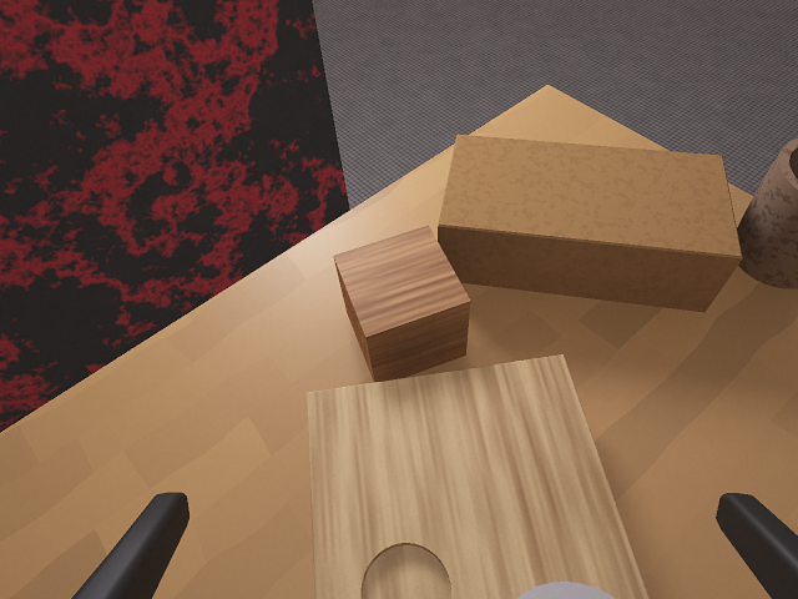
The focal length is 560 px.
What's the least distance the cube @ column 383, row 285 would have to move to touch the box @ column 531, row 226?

about 0.2 inches

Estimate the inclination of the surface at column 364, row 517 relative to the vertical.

about 90°

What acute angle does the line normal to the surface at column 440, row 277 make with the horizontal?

about 90°

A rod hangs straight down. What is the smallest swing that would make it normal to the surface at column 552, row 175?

about 0°

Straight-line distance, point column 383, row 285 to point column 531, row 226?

about 2.9 inches

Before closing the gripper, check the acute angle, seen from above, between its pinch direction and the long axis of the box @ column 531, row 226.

about 11°

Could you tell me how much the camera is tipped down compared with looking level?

about 55°

